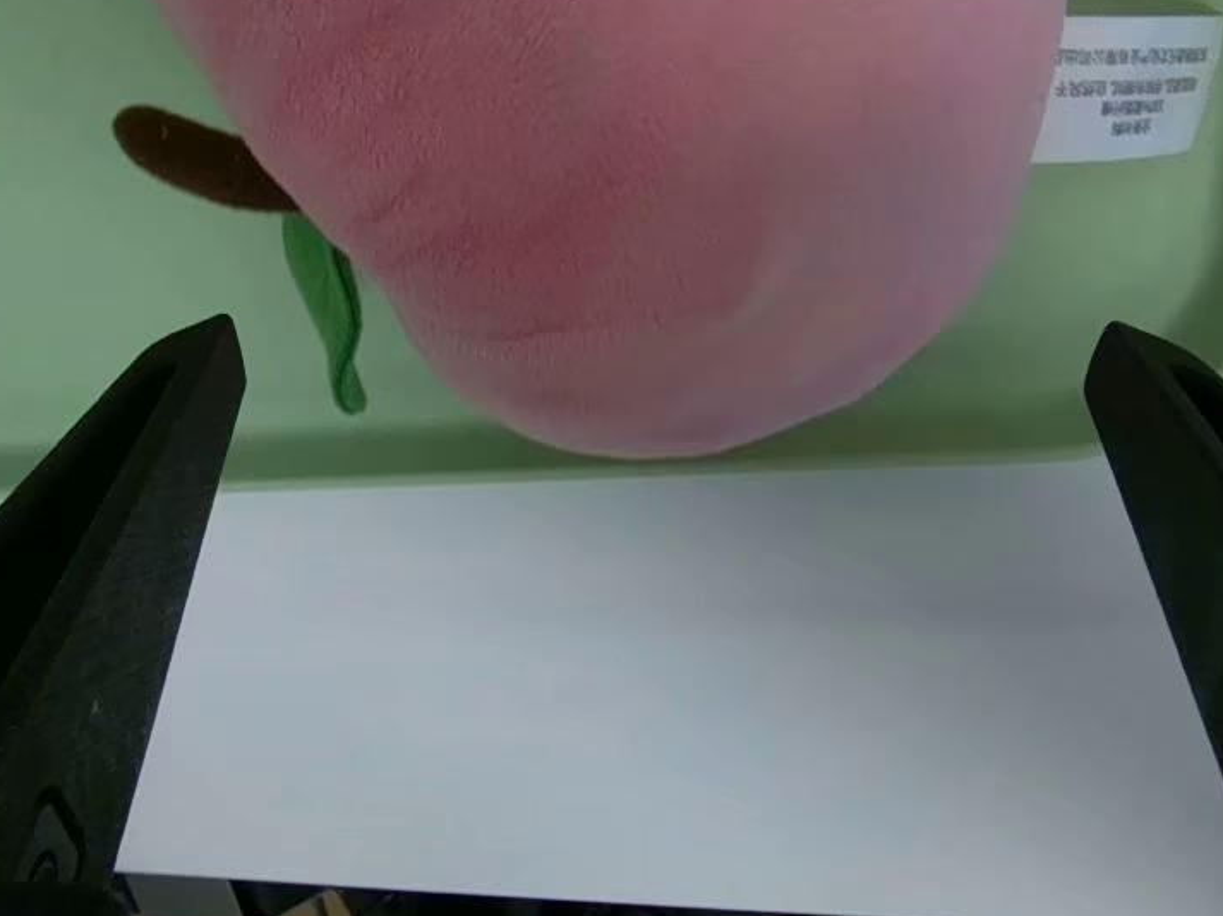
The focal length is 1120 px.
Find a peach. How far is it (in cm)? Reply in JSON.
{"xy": [590, 93], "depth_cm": 11.4}
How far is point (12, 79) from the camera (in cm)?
21.1
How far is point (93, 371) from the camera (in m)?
0.24
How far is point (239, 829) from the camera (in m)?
0.31
